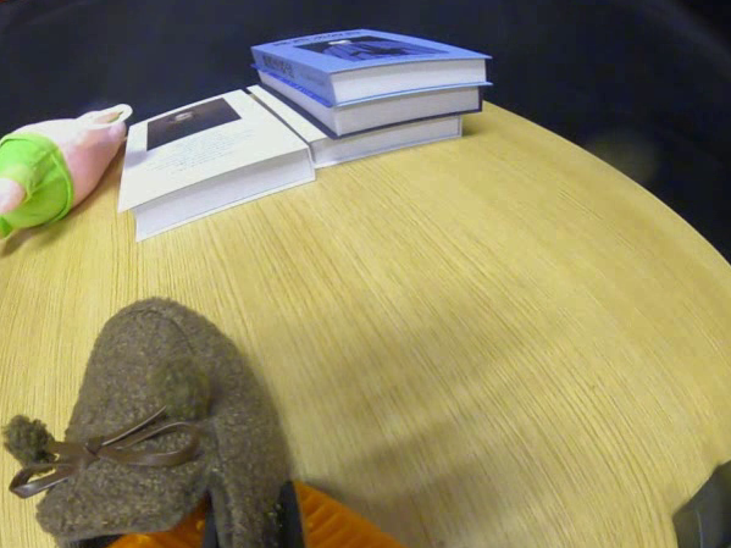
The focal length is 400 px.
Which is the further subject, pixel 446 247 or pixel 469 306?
pixel 446 247

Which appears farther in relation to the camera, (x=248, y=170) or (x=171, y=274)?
(x=248, y=170)

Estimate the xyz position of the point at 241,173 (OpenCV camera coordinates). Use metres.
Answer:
(-0.094, -0.093, 0.299)

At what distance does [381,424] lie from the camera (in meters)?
0.169

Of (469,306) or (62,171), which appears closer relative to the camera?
(469,306)

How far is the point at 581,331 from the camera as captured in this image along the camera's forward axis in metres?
0.202

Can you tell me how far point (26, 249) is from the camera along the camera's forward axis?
0.313 metres

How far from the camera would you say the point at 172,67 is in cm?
52.6

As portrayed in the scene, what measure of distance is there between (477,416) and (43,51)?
76.2 centimetres

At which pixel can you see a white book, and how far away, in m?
[215,161], 0.308 m

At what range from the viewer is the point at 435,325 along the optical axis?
0.209 metres

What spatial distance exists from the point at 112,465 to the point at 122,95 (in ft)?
2.213

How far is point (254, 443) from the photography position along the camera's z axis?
0.118 meters

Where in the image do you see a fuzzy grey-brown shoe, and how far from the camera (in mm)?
(165, 416), 105 mm

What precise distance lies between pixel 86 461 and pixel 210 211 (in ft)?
0.850

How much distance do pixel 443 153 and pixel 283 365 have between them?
0.265 m

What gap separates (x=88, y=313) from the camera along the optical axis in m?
0.234

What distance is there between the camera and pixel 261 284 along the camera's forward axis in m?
0.241

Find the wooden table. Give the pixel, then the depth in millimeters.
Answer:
[499, 332], 204 millimeters

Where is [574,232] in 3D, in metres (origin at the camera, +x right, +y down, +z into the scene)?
(0.155, -0.039, 0.263)
